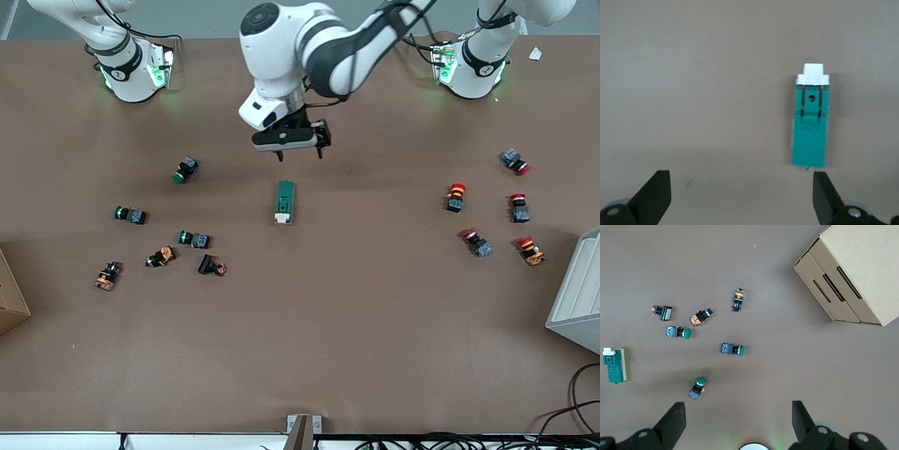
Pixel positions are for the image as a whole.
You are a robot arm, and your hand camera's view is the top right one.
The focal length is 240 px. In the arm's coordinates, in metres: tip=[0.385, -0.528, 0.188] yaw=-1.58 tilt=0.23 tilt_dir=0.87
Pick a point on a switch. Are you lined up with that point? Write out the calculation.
Switch: at (811, 122)
Going straight down, the gripper lands at: (774, 142)
Gap right in the image ≈ 0.054 m
Gap up in the image ≈ 0.031 m
Image right, in the arm's axes = (cos(yaw), sin(yaw)) = (cos(-1.58), sin(-1.58)) = (-0.009, -1.000)
Image up, in the arm's axes = (-sin(yaw), cos(yaw)) = (1.000, -0.009)
Move = gap right × image right + gap up × image up = 0.054 × (-0.009, -1.000) + 0.031 × (1.000, -0.009) = (0.031, -0.054) m
New position = tip + move = (0.385, -0.528) + (0.031, -0.054) = (0.416, -0.582) m
Length of the move = √(0.031² + (-0.054)²) = 0.062 m
Lined up (within 0.02 m)? 0.062 ≥ 0.02, so no
